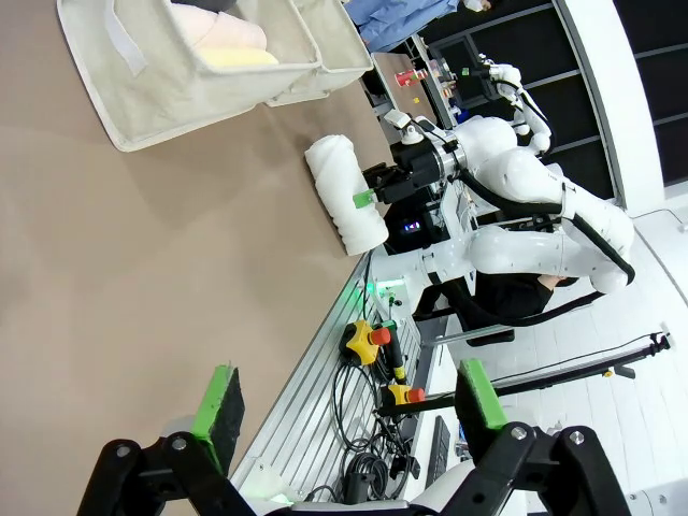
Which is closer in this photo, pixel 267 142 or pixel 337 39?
pixel 267 142

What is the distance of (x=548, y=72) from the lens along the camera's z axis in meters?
3.492

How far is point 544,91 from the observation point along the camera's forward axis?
142.16 inches

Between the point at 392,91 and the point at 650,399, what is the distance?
2771 millimetres

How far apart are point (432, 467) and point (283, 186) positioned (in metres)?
0.909

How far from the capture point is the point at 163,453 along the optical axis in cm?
8.7

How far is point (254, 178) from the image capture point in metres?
0.517

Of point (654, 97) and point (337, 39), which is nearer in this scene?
point (337, 39)

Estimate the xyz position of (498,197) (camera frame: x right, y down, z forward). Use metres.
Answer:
(0.275, -0.119, 0.648)

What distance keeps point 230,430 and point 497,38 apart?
459.1cm

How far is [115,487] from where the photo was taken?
0.238 ft

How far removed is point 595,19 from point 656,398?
361.0 centimetres

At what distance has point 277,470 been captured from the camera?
1.893 ft

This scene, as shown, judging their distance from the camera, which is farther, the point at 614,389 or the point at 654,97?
the point at 654,97

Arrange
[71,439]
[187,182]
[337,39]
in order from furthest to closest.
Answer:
[337,39], [187,182], [71,439]

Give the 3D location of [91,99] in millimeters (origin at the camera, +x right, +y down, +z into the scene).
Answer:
(-247, -162, 303)

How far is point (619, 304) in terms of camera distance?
2917mm

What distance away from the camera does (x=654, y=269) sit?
2952 millimetres

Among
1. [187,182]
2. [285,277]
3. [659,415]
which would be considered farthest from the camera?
[659,415]

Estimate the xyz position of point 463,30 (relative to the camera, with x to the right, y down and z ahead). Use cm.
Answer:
(133.4, -258.1, 363.2)

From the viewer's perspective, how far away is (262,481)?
53.5cm

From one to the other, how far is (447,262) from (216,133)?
72.5cm

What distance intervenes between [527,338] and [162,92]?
11.752 feet
